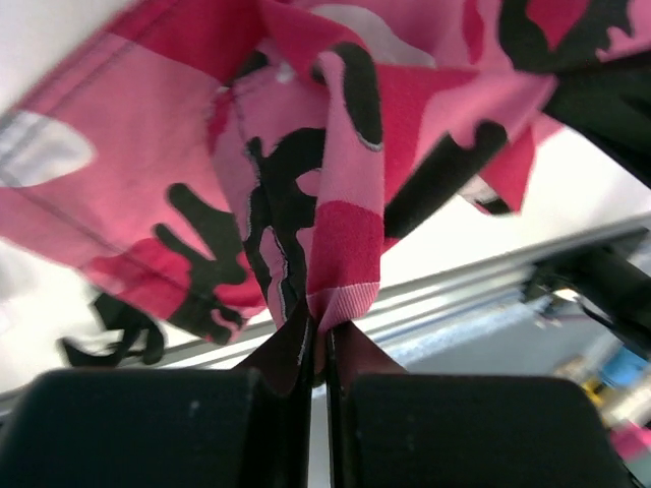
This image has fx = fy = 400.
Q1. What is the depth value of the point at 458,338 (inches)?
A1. 18.9 inches

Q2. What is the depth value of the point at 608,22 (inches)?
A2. 9.5 inches

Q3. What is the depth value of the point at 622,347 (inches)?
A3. 33.2 inches

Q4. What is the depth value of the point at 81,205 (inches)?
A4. 7.3 inches

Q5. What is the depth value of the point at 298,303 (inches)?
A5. 4.9 inches

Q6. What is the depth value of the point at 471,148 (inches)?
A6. 5.6 inches

